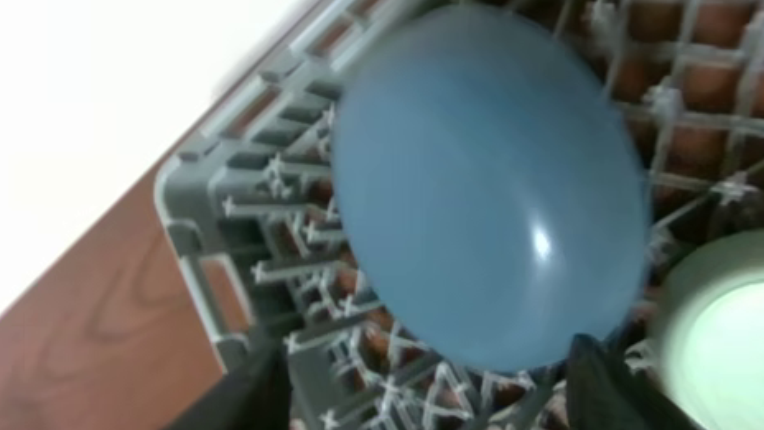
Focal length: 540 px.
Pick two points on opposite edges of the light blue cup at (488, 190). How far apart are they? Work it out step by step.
Real span ≈ 16.2 cm
Edge pixels: (358, 260), (621, 119)
Span in the image = √((621 - 358)² + (260 - 119)²) = 298 px
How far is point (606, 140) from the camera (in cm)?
23.7
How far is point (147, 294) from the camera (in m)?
0.551
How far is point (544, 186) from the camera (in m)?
0.224
